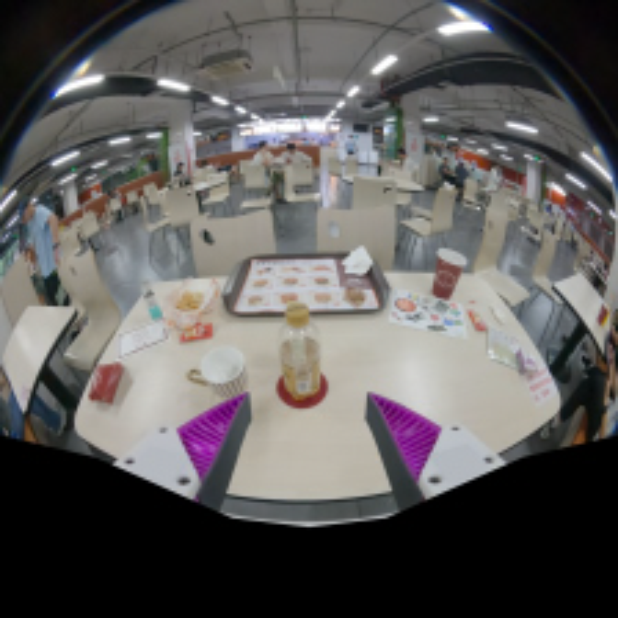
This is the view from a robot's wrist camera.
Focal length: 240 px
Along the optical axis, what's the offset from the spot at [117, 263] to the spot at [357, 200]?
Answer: -1.10 m.
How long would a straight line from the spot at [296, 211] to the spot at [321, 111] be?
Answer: 4.57 m.
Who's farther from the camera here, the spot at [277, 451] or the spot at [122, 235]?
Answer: The spot at [122, 235].
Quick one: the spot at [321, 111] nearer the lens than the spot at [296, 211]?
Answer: No.
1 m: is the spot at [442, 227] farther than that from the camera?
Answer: Yes.
